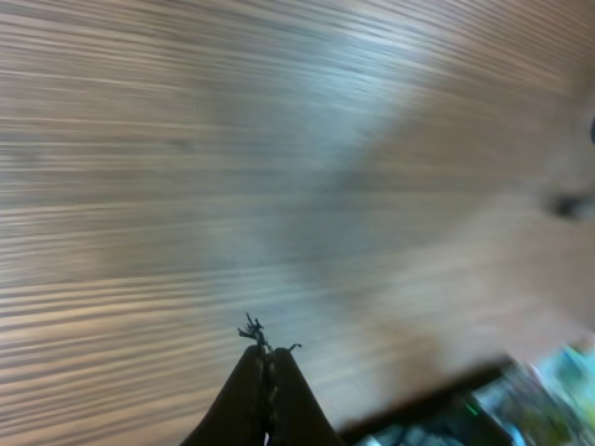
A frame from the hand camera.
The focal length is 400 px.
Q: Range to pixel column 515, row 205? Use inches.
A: 14.0 inches
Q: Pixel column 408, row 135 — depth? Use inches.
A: 9.4 inches
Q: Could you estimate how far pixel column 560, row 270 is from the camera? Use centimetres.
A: 51.2 centimetres
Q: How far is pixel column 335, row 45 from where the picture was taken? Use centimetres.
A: 18.2 centimetres
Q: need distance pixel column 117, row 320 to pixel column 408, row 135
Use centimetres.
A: 18.8 centimetres
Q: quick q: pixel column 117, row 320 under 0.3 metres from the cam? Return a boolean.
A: True
